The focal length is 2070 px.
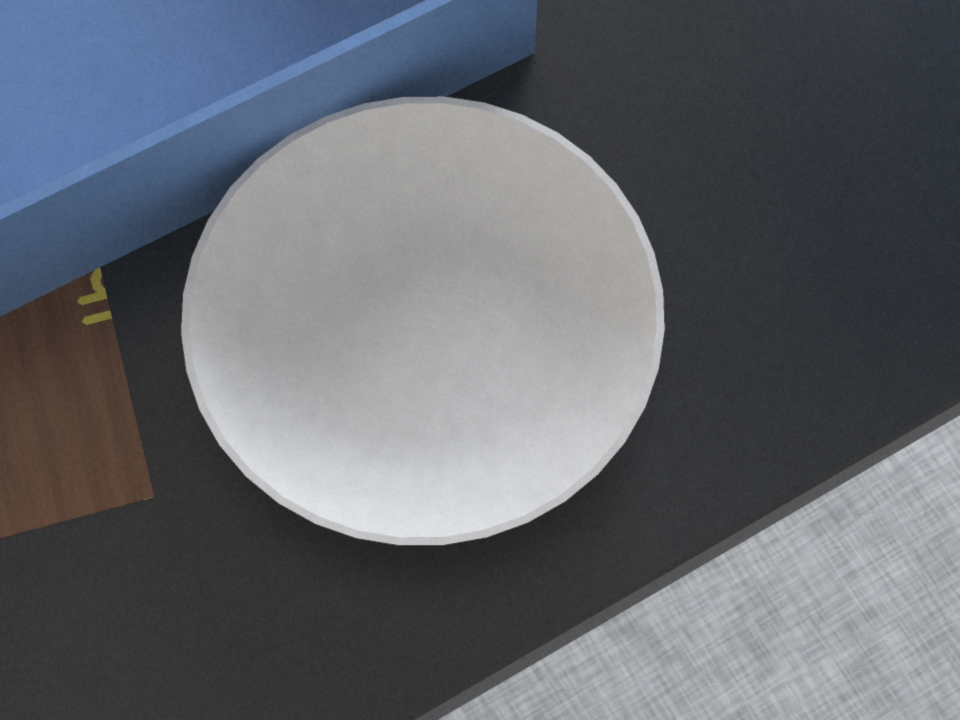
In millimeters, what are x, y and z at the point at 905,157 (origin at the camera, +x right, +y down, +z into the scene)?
(176, -84, 859)

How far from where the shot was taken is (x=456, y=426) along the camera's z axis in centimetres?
81.5

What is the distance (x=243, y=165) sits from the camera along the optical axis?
83.0cm

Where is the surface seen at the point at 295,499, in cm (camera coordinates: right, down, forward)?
(-6.9, 5.2, 77.5)

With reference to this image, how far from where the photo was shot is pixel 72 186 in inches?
30.51

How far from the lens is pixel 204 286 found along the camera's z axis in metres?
0.808

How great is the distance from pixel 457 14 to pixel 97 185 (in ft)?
0.509

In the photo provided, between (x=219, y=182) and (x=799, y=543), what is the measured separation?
998mm

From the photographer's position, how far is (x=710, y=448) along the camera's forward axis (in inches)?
32.09

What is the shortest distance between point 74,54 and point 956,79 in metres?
0.371

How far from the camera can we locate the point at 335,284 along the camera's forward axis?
0.836m

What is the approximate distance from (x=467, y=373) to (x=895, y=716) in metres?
0.966

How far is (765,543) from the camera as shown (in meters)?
1.731

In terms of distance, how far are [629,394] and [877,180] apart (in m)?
0.151

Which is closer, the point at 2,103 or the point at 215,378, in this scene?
the point at 215,378

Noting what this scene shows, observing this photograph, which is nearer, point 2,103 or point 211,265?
point 211,265

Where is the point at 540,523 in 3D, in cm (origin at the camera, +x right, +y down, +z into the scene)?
(2.3, 6.3, 80.5)

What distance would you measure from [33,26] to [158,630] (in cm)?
26.8

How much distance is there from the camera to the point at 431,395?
819 mm

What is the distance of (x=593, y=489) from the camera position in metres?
0.809
